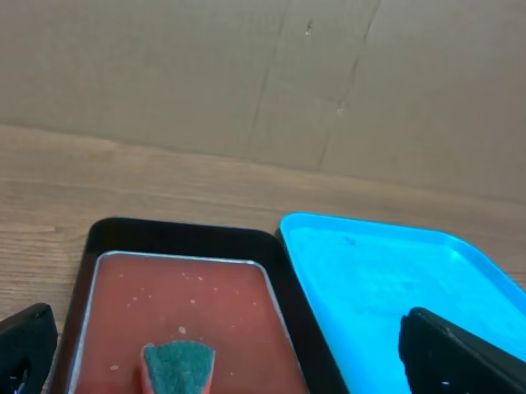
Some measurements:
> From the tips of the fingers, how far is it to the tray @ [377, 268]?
38.5 centimeters
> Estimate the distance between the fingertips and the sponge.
17.0 centimeters
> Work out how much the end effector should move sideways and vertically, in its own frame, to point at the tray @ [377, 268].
right: 18.0 centimeters and down: 19.5 centimeters
